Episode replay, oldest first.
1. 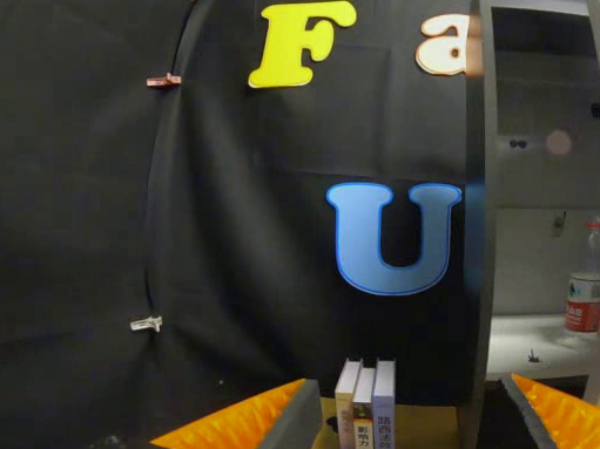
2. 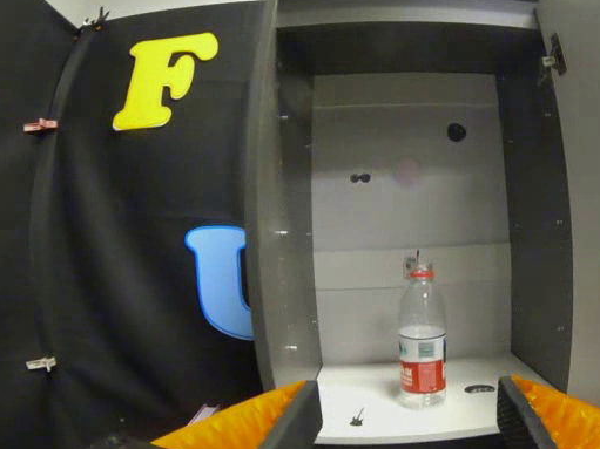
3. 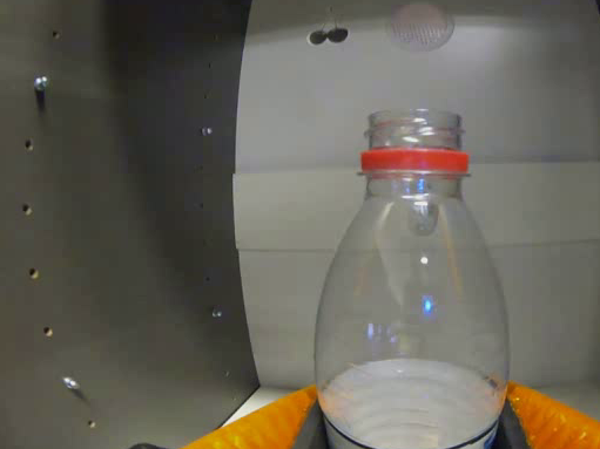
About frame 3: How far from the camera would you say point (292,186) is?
312 mm.
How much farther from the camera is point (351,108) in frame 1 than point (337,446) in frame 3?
796 mm.
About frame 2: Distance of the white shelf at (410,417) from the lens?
409 mm.
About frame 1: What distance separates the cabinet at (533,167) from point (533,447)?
689 mm.
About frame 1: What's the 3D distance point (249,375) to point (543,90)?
1107 mm.
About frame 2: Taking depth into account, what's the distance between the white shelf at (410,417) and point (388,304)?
265 mm.
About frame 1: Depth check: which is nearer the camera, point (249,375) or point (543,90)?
Point (543,90).
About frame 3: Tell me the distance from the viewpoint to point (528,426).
85 mm.
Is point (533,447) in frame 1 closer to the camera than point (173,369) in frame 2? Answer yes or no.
Yes.
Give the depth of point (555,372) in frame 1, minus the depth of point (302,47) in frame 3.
63 mm.
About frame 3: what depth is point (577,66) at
239 mm.
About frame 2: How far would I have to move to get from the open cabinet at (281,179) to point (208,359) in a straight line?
618 mm.
